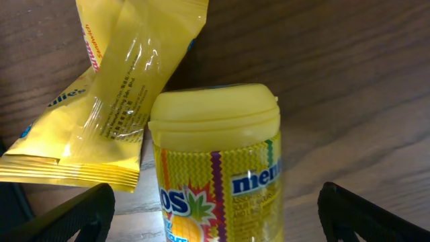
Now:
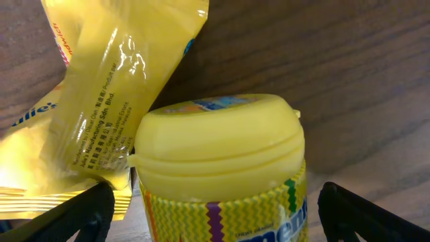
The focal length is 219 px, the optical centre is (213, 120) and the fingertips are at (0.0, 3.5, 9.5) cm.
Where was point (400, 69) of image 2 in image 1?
[355, 71]
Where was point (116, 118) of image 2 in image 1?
[136, 98]
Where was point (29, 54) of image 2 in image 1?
[54, 45]
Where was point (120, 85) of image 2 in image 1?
[140, 71]
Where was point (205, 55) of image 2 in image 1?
[204, 52]
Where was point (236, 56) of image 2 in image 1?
[229, 54]
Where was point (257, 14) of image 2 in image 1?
[247, 21]
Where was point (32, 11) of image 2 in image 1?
[60, 9]
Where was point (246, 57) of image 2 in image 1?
[237, 56]
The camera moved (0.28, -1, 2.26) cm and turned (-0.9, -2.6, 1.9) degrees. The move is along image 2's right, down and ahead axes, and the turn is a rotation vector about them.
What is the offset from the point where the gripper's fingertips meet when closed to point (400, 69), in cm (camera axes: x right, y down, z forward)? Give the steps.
Same point in image 1: (355, 71)
Lens distortion: small
Corrected for the turn = (355, 71) rotated by (0.9, 2.6, -1.9) degrees = (368, 61)
Shift in x = 368 − 400 = -32 px
Pixels from centre = 368 − 213 = 155 px
Depth = (focal length × move right − pixels from centre × move ahead) ÷ shift = (219 × 0.28 − 155 × 2.26) ÷ (-32) = (61.32 − 350.3) ÷ (-32) = -288.98 ÷ (-32) = 9.0 cm
Right of the camera = (x − centre x) × depth ÷ focal length = (400 − 213) × 9.0 ÷ 219 = 7.7 cm
Down from the camera = (y − centre y) × depth ÷ focal length = (69 − 120) × 9.0 ÷ 219 = -2.1 cm
From the fingertips = (right, down, depth) − fingertips = (7.7, -2.1, 9.0) − (0.0, 3.5, 9.5) = (7.7, -5.6, -0.5) cm
Would the fingertips close on that exact spot? no
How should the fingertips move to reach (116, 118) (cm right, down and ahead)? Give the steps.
Same point in image 1: (136, 98)
Lens distortion: small
Corrected for the turn = (136, 98) rotated by (0.9, 2.6, -1.9) degrees = (146, 97)
Shift in x = 146 − 116 = 30 px
Pixels from centre = 146 − 213 = -67 px
Depth = (focal length × move right − pixels from centre × move ahead) ÷ shift = (219 × 0.28 − (-67) × 2.26) ÷ 30 = (61.32 − (-151.42)) ÷ 30 = 212.74 ÷ 30 = 7.1 cm
Right of the camera = (x − centre x) × depth ÷ focal length = (116 − 213) × 7.1 ÷ 219 = -3.1 cm
Down from the camera = (y − centre y) × depth ÷ focal length = (118 − 120) × 7.1 ÷ 219 = -0.1 cm
From the fingertips = (right, down, depth) − fingertips = (-3.1, -0.1, 7.1) − (0.0, 3.5, 9.5) = (-3.1, -3.6, -2.4) cm
Would the fingertips close on that exact spot? no
